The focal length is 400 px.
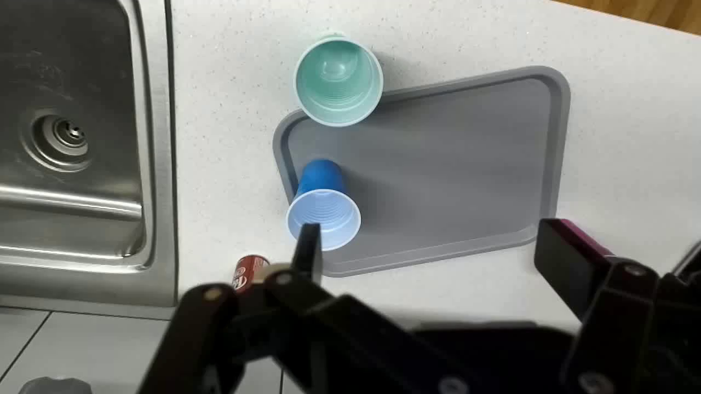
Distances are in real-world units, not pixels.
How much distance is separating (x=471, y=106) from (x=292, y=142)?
0.831 feet

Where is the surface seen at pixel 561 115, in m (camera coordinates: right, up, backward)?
(0.290, 0.109, -0.561)

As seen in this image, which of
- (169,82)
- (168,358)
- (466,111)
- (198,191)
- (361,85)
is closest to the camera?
(168,358)

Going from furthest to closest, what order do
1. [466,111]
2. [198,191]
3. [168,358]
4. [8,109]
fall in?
[8,109] → [198,191] → [466,111] → [168,358]

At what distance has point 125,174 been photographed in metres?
0.709

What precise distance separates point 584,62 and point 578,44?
1.13 inches

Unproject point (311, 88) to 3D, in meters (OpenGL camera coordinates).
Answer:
(-0.051, 0.124, -0.476)

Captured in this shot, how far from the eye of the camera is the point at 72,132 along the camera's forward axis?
2.367 ft

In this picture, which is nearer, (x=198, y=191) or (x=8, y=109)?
(x=198, y=191)

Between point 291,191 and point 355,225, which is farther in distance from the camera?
point 291,191

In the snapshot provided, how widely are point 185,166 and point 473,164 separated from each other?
422 mm

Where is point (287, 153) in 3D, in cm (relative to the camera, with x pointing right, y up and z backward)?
(-9.5, 5.5, -56.7)

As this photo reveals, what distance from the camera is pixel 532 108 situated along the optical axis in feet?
1.842

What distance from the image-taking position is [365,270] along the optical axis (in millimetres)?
679

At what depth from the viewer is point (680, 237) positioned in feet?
2.316

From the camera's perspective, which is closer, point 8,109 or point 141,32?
point 141,32

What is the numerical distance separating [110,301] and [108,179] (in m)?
0.214

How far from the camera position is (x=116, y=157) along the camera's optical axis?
27.52 inches

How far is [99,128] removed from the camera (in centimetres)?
67.8

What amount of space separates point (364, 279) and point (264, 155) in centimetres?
28.9

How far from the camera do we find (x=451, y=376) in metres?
0.071

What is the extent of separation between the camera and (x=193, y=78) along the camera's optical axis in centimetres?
51.0

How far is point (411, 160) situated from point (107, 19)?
473 millimetres
